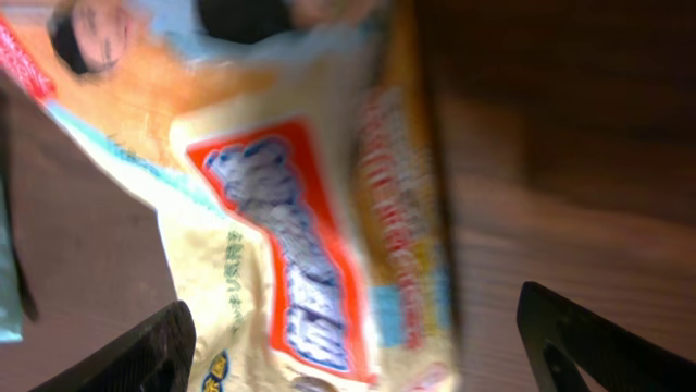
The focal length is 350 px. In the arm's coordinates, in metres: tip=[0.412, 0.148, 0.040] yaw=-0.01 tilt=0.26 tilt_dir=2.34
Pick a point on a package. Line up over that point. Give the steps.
Package: pixel (264, 141)
Going straight down, the gripper lands at: (349, 307)
Offset right in the picture ≈ -0.020 m
Offset up in the picture ≈ 0.048 m
Picture right, in the arm's axes = (cos(yaw), sin(yaw)) = (cos(-0.01), sin(-0.01)) = (1.000, -0.010)
Picture up, in the arm's axes = (-sin(yaw), cos(yaw)) = (0.010, 1.000)
Move = offset right · picture right + offset up · picture up = -0.020 · (1.000, -0.010) + 0.048 · (0.010, 1.000) = (-0.020, 0.048) m
Target = tip + move = (0.412, 0.148) + (-0.020, 0.048) = (0.392, 0.196) m
Length of the move = √((-0.020)² + 0.048²) = 0.052 m
Lined up before moving (within 0.02 m)? 0.052 ≥ 0.02, so no
